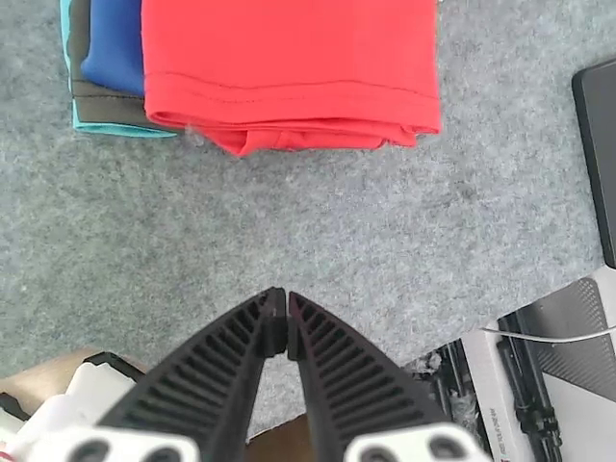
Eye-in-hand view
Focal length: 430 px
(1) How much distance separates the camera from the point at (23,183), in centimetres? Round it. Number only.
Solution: 23
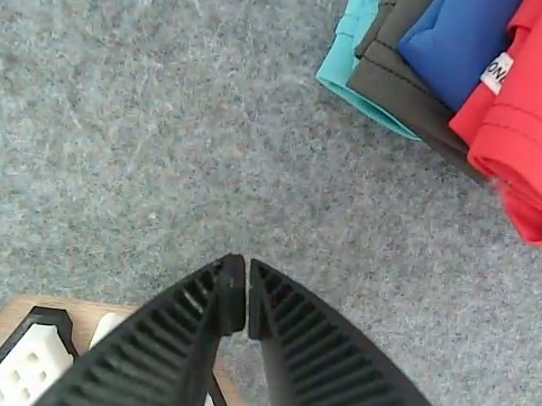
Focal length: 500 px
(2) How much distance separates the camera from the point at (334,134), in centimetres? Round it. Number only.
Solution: 22
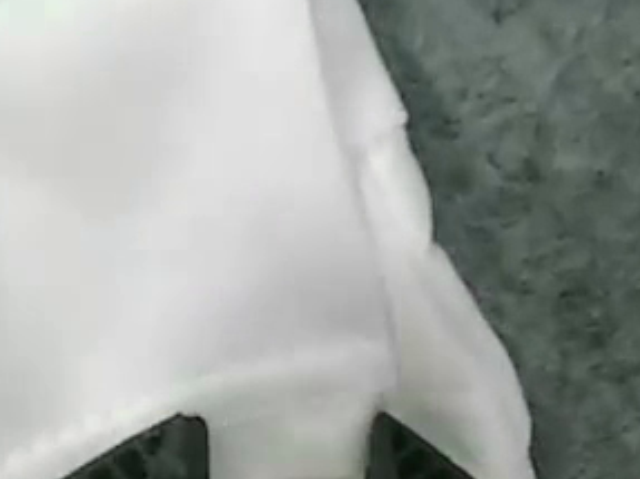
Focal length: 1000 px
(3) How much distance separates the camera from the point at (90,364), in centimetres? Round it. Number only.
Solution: 12
